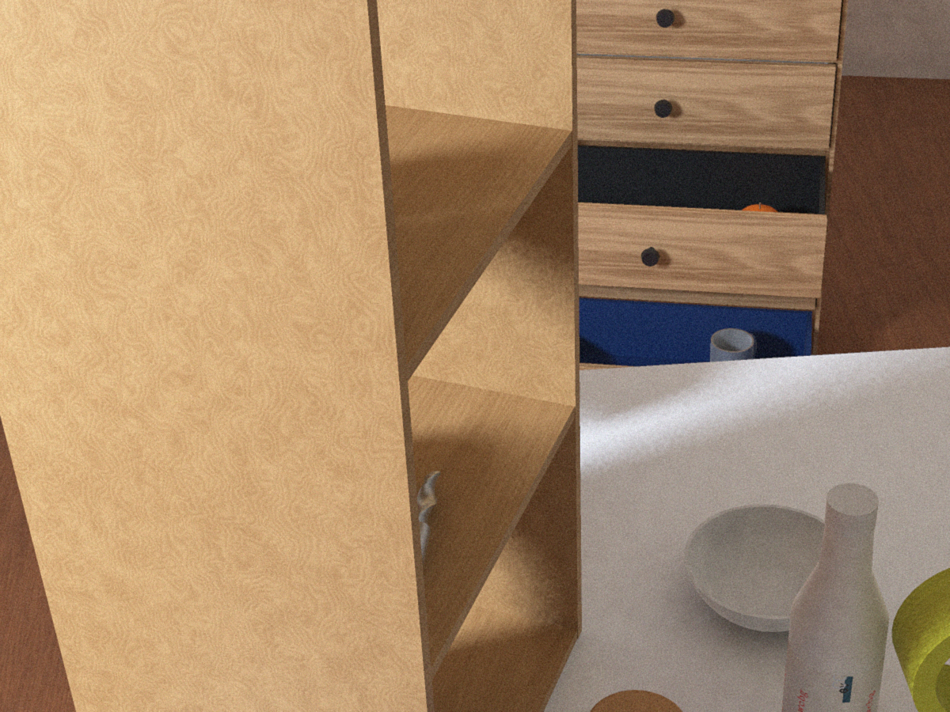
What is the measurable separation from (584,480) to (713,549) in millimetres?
147

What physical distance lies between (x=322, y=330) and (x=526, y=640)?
0.487 metres

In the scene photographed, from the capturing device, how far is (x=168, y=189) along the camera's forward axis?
0.784m

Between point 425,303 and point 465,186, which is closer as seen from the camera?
point 425,303

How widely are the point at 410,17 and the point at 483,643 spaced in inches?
18.42

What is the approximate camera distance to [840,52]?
2491mm

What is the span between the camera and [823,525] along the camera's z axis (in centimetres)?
126.6

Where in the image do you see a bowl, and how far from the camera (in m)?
[754,562], 1.285 m

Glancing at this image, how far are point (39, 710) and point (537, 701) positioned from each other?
51.91 inches

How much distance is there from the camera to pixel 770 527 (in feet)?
4.223

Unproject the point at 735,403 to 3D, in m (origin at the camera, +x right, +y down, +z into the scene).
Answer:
(0.225, 0.041, 1.462)

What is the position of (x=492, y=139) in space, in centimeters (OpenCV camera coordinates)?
(1.0, -12.7, 98.9)

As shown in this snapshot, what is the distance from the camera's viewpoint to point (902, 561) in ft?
4.229

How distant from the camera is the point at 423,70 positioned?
100.8cm

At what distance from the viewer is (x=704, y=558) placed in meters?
1.268

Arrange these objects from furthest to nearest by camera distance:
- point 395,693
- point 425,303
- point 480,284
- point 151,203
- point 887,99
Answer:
point 887,99, point 480,284, point 395,693, point 425,303, point 151,203

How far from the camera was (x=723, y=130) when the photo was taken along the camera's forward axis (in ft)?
8.477

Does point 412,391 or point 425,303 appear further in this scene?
point 412,391
